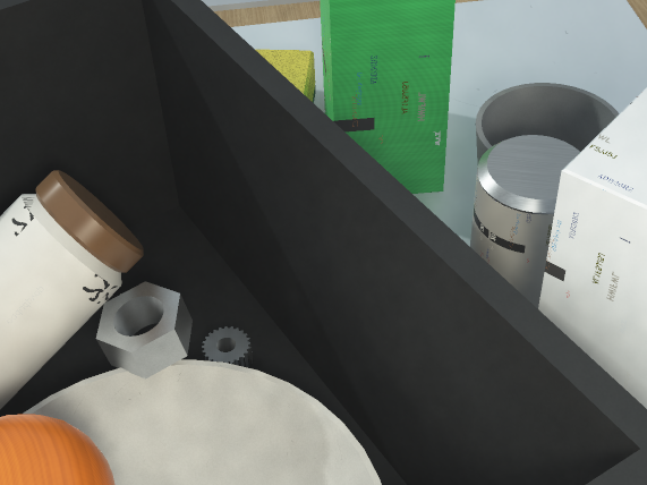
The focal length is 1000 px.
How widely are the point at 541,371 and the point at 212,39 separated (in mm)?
229

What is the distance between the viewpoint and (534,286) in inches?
18.22

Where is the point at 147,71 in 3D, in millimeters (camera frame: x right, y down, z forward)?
(-98, -95, 560)

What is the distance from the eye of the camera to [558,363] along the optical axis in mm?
322

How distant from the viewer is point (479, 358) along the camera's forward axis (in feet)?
1.192

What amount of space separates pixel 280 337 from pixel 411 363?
14.8 centimetres

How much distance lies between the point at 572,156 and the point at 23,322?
0.259 metres

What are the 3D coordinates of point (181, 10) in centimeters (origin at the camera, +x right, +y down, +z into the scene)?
(-6.8, -11.2, 48.5)

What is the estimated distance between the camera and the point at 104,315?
0.478 m

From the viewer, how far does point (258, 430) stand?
476mm

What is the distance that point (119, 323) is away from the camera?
0.481 m

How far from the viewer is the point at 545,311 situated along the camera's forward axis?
380mm

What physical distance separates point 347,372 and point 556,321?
0.140 m

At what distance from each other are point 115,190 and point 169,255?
5.0 centimetres

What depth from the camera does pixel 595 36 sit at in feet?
2.489

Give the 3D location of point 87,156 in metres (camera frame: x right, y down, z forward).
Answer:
(-0.135, -0.049, 0.572)

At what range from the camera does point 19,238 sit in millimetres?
452
